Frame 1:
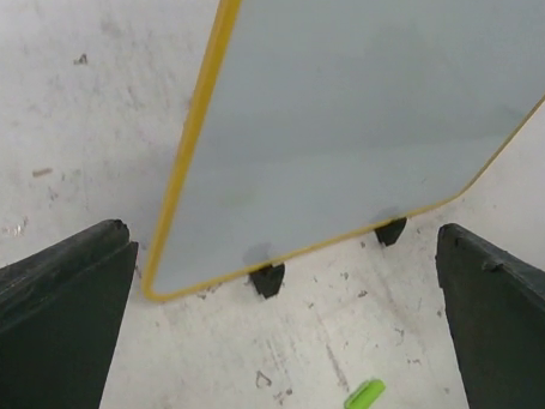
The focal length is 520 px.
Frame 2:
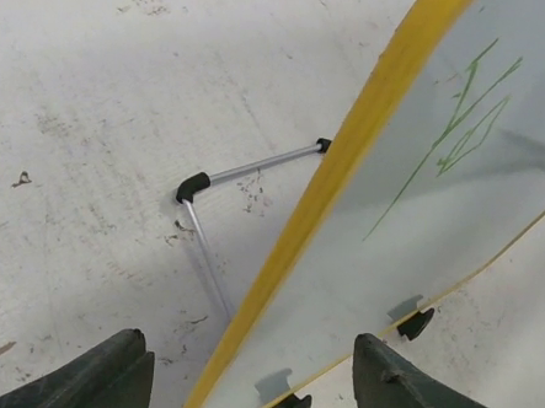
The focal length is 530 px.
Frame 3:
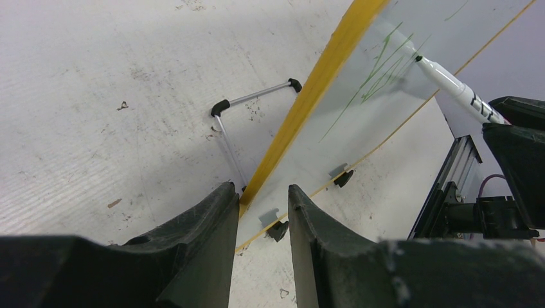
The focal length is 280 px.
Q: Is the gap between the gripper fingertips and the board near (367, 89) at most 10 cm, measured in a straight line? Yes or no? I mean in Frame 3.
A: Yes.
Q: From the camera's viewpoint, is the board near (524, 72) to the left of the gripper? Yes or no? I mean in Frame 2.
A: No.
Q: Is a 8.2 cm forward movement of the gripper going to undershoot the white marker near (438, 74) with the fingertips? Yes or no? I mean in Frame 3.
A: No.
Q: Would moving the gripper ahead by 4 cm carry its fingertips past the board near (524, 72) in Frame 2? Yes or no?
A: No.
